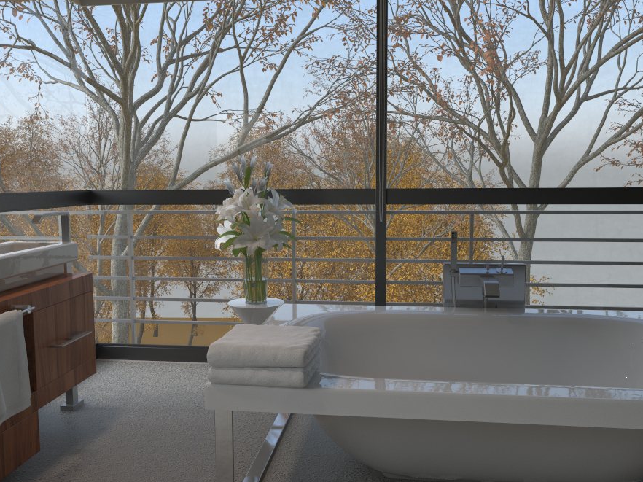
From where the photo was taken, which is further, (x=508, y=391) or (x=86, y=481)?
(x=86, y=481)

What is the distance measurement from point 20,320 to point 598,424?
195 cm

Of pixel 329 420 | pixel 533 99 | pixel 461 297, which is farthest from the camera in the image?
pixel 533 99

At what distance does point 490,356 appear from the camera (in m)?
2.99

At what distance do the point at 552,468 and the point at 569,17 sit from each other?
4267mm

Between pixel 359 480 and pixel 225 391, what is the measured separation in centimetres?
76

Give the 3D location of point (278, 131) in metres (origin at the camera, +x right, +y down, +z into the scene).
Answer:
(-1.01, -2.55, 15.10)

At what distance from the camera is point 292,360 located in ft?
6.38

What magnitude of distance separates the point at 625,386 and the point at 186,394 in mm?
2139

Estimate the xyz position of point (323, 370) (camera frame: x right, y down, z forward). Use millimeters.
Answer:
(8, 578, 2874)

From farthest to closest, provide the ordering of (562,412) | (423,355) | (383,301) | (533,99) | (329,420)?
(533,99) > (383,301) > (423,355) > (329,420) > (562,412)

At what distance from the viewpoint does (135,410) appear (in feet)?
10.5

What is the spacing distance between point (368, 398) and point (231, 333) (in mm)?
514

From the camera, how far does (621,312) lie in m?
3.08

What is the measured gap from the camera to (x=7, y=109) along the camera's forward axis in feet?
16.8

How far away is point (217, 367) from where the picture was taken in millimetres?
2012

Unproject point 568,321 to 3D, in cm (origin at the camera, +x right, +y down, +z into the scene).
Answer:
(114, 37, 300)

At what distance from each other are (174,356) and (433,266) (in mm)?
31655

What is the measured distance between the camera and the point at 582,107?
5308 mm

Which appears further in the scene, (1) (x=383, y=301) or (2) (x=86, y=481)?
(1) (x=383, y=301)

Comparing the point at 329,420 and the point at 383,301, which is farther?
the point at 383,301

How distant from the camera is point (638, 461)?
2.18 metres

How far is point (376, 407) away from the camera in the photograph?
1.96 meters
